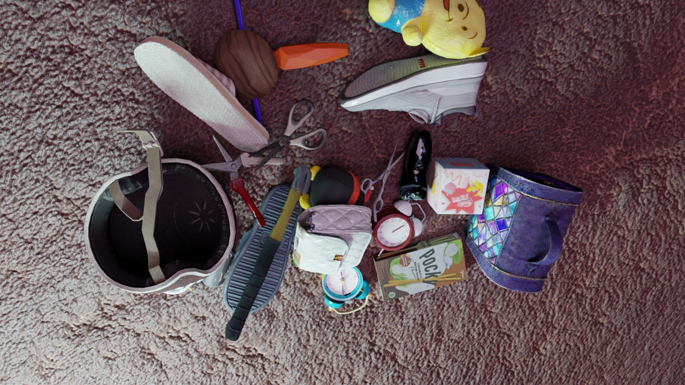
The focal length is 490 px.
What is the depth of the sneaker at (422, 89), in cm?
88.5
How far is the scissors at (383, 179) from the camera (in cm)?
94.1
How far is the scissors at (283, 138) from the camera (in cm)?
88.4
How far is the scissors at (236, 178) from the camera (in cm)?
86.3
